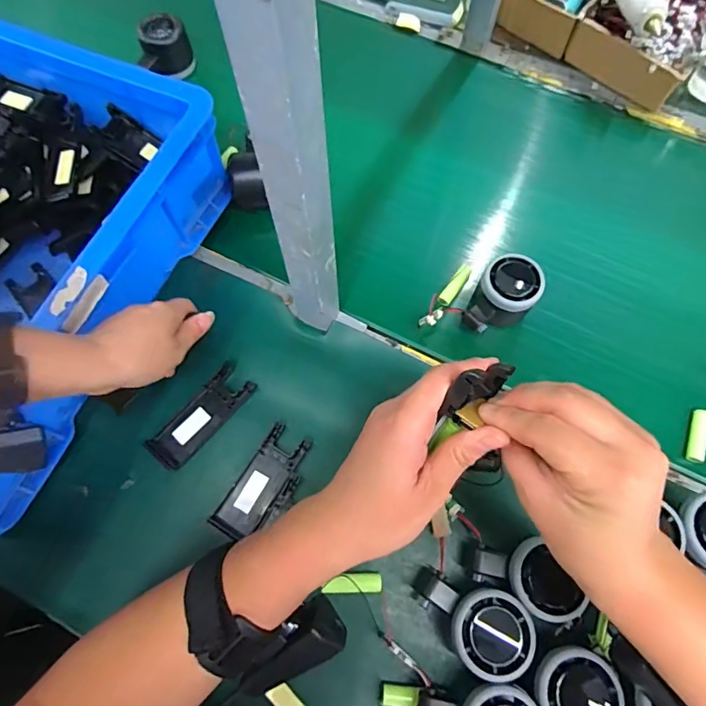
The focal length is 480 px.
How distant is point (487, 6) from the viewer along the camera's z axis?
22.18 inches

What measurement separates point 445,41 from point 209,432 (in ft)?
1.92

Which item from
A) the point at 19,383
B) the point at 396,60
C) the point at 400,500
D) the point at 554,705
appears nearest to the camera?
the point at 400,500

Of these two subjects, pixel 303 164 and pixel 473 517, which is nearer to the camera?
pixel 303 164

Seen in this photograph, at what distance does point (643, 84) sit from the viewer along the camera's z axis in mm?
570

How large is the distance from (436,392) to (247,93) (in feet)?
0.58

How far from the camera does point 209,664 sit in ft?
0.86

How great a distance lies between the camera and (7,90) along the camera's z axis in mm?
520

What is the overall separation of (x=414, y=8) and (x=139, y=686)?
2.573ft

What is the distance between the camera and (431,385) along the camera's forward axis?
0.26 meters

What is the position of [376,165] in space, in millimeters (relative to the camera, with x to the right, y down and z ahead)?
(28, -220, 563)

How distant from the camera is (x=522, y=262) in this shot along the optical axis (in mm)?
464

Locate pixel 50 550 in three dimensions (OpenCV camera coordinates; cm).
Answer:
(-26.5, 17.3, 42.1)

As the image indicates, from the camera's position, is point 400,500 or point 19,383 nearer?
point 400,500

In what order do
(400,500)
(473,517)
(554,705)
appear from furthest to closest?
(473,517) → (554,705) → (400,500)

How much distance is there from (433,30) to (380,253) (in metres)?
0.34

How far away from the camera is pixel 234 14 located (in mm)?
193

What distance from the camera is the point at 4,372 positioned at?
28.1 cm

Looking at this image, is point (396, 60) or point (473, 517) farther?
point (396, 60)

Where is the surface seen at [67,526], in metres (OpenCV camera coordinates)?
(-0.252, 0.153, 0.424)

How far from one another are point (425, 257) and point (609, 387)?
26.9 centimetres

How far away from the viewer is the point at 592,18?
1.938 ft

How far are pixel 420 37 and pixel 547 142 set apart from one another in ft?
0.71
